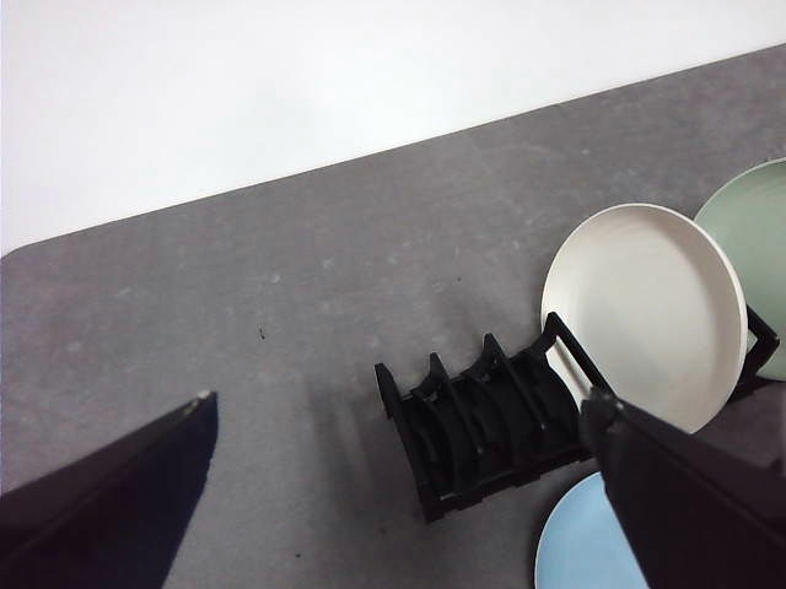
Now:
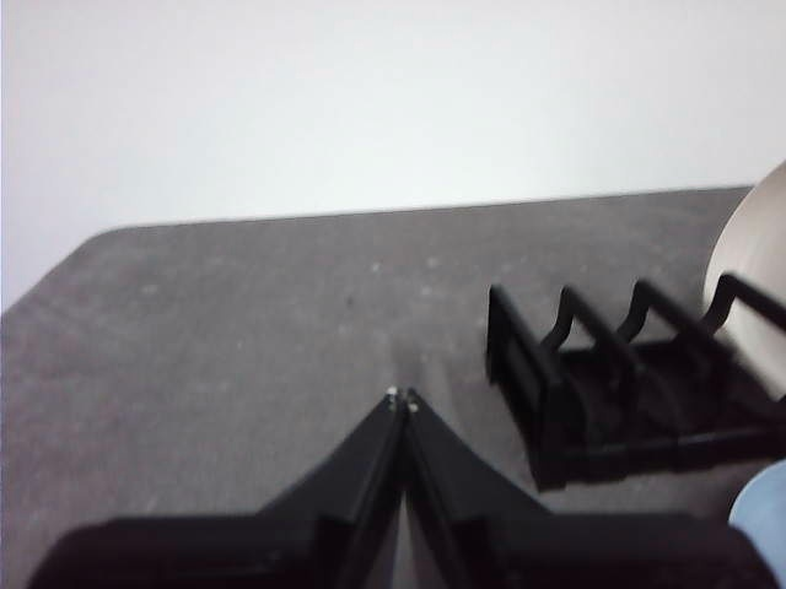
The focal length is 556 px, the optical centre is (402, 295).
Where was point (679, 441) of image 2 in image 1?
[516, 471]
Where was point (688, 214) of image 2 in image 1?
[549, 150]
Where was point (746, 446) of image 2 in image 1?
[561, 459]
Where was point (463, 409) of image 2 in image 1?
[369, 451]
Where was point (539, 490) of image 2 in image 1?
[427, 522]
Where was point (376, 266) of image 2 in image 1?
[277, 278]
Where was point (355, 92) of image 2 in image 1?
[210, 78]
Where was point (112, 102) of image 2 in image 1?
out of view
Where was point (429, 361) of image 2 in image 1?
[338, 400]
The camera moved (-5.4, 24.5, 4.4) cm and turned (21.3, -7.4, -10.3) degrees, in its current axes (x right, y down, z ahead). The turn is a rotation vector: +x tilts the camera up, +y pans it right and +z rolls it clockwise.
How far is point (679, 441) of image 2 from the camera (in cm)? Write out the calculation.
Match in image 1: (516, 471)
Lens distortion: small
With the camera's turn undone = (516, 471) rotated by (-21.3, 7.4, 10.3) degrees = (566, 788)
Parallax in y = 788 - 441 = 347 px
Pixels from centre = 788 - 295 = 493 px
Depth = (focal length * move down - pixels from centre * move ahead) / parallax = (556 * 24.5 - 493 * 4.4) / 347 = (13622 - 2169.2) / 347 = 11452.8 / 347 = 33.0 cm
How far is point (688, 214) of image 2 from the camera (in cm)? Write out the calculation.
Match in image 1: (549, 150)
Lens distortion: small
With the camera's turn undone = (549, 150) rotated by (-21.3, 7.4, 10.3) degrees = (632, 394)
Parallax in y = 394 - 214 = 180 px
Pixels from centre = 394 - 295 = 99 px
Depth = (focal length * move down - pixels from centre * move ahead) / parallax = (556 * 24.5 - 99 * 4.4) / 180 = (13622 - 435.6) / 180 = 13186.4 / 180 = 73.3 cm
